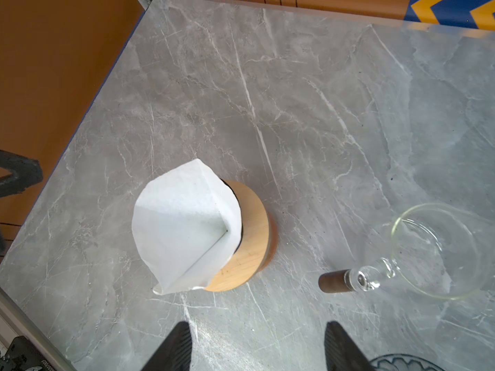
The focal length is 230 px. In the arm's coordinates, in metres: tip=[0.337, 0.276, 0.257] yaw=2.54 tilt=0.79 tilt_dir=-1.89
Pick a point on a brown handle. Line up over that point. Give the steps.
Brown handle: pixel (332, 281)
Spot straight below the gripper: (307, 290)
Gap right in the image ≈ 0.033 m
Gap up in the image ≈ 0.013 m
Image right, in the arm's axes = (cos(yaw), sin(yaw)) = (cos(2.54), sin(2.54)) = (-0.824, 0.566)
Image up, in the arm's axes = (-sin(yaw), cos(yaw)) = (-0.566, -0.824)
Move = gap right × image right + gap up × image up = 0.033 × (-0.824, 0.566) + 0.013 × (-0.566, -0.824) = (-0.035, 0.008) m
Goal = tip + move = (0.337, 0.276) + (-0.035, 0.008) = (0.302, 0.284) m
Length of the move = √((-0.035)² + 0.008²) = 0.036 m
Lined up to begin with (within 0.02 m)? 0.036 ≥ 0.02, so no
